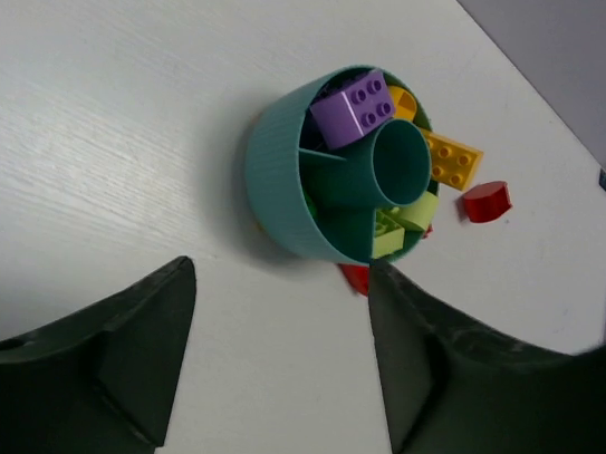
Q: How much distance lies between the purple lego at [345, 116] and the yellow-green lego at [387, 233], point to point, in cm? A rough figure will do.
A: The straight-line distance between the purple lego at [345, 116] and the yellow-green lego at [387, 233] is 10 cm.
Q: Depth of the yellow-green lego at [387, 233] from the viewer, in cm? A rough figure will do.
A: The camera is separated from the yellow-green lego at [387, 233] by 34 cm.
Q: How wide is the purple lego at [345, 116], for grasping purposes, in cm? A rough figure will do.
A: To fit around the purple lego at [345, 116], the fingers should spread 3 cm.
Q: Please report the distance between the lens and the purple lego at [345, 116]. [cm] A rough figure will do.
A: The estimated depth of the purple lego at [345, 116] from the camera is 28 cm.
